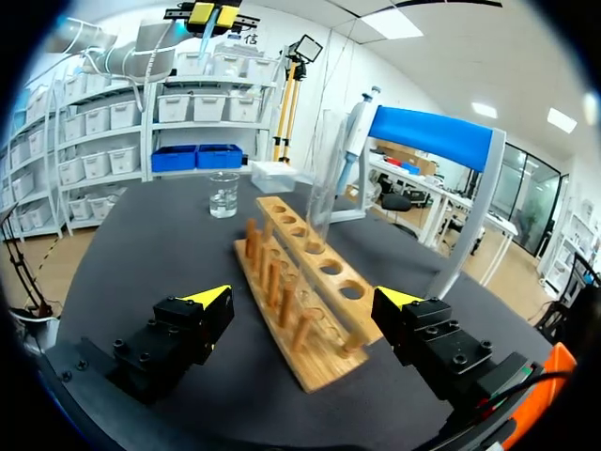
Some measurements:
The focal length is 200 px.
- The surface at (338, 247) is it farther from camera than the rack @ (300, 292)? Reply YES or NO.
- YES
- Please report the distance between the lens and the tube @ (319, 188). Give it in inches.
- Maybe 6.3 inches.
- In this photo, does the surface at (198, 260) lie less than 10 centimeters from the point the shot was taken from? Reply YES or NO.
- NO
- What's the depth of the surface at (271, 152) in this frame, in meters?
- Roughly 1.845 meters.
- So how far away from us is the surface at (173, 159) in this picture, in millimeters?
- About 1343 millimeters from the camera.
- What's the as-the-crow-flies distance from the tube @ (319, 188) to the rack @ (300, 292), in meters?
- 0.126 meters or so.
